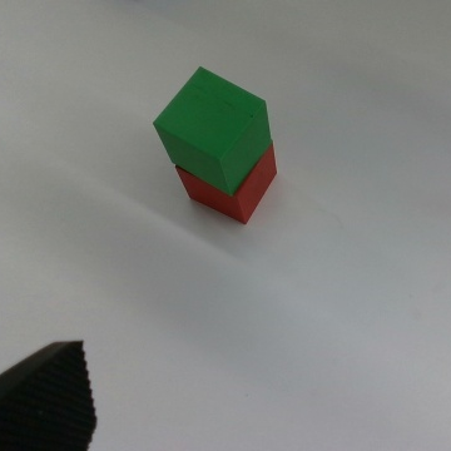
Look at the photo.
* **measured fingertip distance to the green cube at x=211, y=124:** 9.7 in
